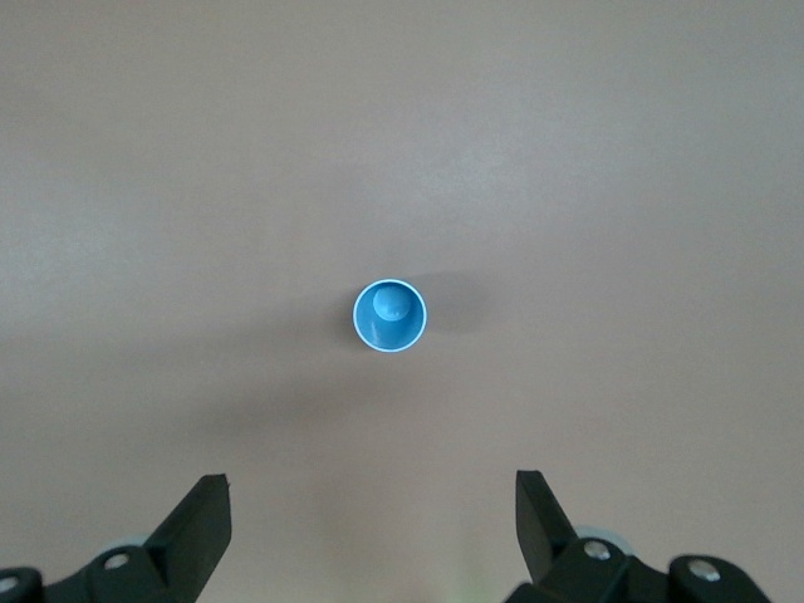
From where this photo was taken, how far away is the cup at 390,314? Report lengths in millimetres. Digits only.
610

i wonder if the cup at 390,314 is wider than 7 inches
no

